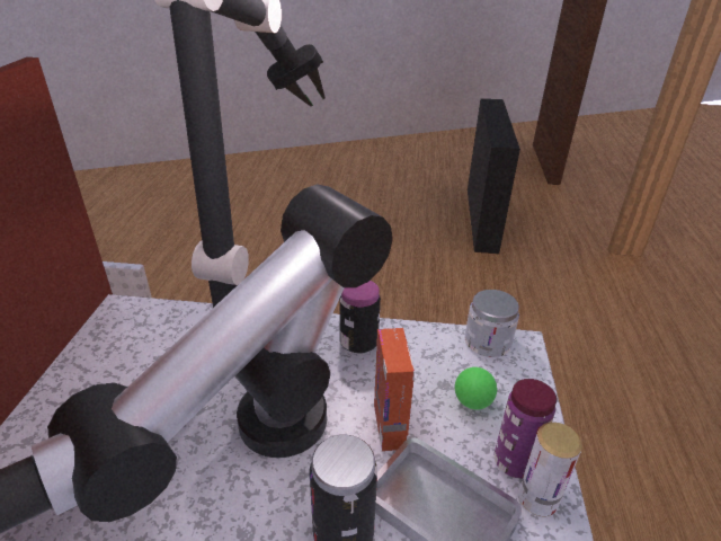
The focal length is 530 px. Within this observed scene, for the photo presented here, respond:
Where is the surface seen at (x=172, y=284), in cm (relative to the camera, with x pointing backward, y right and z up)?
(-246.4, -86.6, -6.5)

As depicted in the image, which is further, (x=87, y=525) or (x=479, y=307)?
(x=479, y=307)

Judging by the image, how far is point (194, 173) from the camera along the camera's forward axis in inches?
30.19

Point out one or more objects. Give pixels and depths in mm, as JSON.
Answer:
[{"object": "can", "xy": [549, 468], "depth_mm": 654}, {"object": "jar", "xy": [343, 489], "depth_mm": 573}, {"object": "box", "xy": [393, 388], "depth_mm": 715}]

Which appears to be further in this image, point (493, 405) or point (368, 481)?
point (493, 405)

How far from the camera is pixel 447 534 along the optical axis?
687 mm

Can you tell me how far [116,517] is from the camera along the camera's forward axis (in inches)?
23.10

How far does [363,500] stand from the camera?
0.592 m

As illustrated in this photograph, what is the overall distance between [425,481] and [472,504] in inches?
2.73

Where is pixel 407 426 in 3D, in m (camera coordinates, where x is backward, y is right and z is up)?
(-0.765, 0.067, -0.224)

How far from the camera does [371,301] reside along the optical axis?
897mm

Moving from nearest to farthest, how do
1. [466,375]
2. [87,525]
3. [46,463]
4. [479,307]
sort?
[46,463] → [87,525] → [466,375] → [479,307]

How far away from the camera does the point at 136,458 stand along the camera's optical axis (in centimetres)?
56.7

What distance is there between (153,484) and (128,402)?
0.096 metres

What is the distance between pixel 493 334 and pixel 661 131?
195.4 centimetres

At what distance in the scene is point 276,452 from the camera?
30.23 inches

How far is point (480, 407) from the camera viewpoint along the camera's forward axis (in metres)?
0.832

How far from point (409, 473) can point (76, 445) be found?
43.1 centimetres
